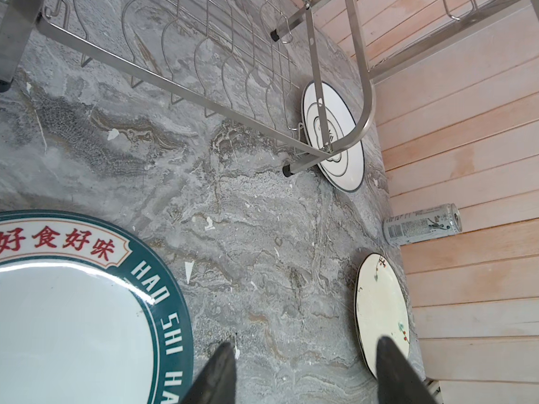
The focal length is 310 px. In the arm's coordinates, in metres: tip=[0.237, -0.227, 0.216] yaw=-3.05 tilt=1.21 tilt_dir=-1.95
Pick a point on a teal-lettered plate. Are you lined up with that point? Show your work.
Teal-lettered plate: pixel (30, 338)
Spot straight below the gripper: (58, 367)
Offset right in the picture ≈ -0.020 m
Offset up in the picture ≈ 0.015 m
Picture right, in the arm's axes = (cos(yaw), sin(yaw)) = (cos(-3.05), sin(-3.05)) = (-0.996, -0.091)
Picture up, in the arm's axes = (-sin(yaw), cos(yaw)) = (0.091, -0.996)
Move = offset right × picture right + offset up × picture up = -0.020 × (-0.996, -0.091) + 0.015 × (0.091, -0.996) = (0.021, -0.013) m
Goal = tip + move = (0.237, -0.227) + (0.021, -0.013) = (0.258, -0.240) m
Distance to move = √(0.021² + (-0.013)²) = 0.025 m
Lined up (within 0.02 m)? 0.025 ≥ 0.02, so no
